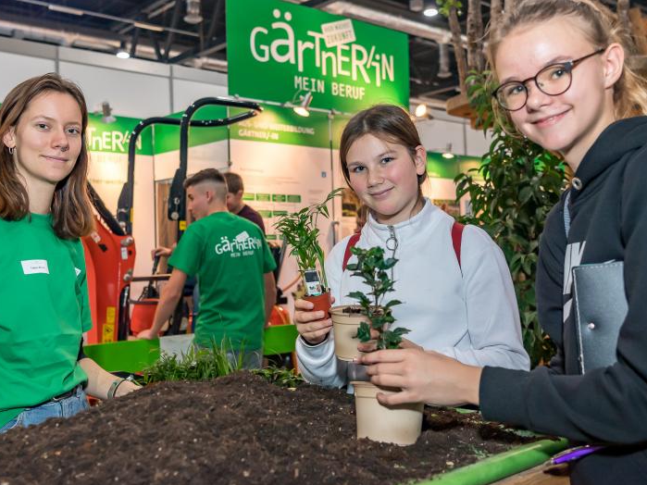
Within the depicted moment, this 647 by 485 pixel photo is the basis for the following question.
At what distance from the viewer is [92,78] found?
7972 mm

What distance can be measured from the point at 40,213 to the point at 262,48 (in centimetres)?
400

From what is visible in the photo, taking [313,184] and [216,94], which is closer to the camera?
[313,184]

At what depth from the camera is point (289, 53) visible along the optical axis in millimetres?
5736

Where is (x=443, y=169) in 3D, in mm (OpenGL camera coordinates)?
(1726, 1042, -10073)

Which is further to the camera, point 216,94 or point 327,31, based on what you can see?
point 216,94

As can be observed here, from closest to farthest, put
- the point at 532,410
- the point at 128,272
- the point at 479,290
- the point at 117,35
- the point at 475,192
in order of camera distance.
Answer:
1. the point at 532,410
2. the point at 479,290
3. the point at 475,192
4. the point at 128,272
5. the point at 117,35

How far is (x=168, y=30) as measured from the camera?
1287cm

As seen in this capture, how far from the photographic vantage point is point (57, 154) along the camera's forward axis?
5.65 ft

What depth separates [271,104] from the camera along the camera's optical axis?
231 inches

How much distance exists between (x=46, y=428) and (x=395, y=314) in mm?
871

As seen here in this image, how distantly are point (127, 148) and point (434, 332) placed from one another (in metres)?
6.61

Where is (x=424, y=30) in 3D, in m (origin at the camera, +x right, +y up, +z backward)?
(1.79, 3.76, -12.43)

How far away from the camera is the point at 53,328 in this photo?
166 centimetres

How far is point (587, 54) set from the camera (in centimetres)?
110

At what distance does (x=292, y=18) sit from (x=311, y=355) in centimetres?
448

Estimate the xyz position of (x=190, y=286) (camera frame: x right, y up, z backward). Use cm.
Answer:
(-98, -32, -517)

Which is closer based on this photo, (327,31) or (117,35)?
(327,31)

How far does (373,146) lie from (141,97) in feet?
23.0

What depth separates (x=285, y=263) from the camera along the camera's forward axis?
7843 millimetres

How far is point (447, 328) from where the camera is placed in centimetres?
178

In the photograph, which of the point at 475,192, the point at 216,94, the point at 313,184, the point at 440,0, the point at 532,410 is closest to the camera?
the point at 532,410

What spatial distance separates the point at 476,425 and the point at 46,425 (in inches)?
34.8
